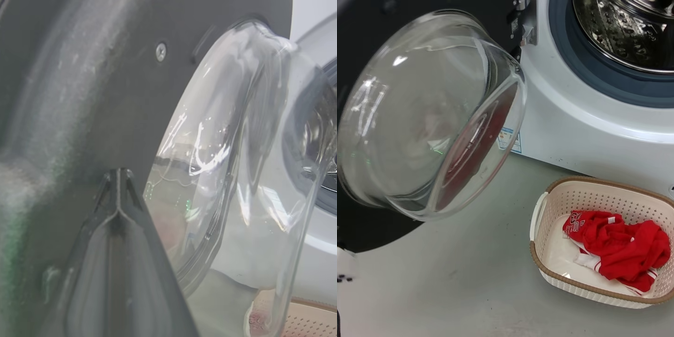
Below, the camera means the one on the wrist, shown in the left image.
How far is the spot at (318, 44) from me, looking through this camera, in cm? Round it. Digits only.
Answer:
41
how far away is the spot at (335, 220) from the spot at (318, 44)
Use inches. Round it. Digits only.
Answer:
14
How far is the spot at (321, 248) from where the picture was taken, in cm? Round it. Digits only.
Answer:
55
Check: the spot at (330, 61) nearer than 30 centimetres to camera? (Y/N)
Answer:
N
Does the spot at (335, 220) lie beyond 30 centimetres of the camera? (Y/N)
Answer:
Y
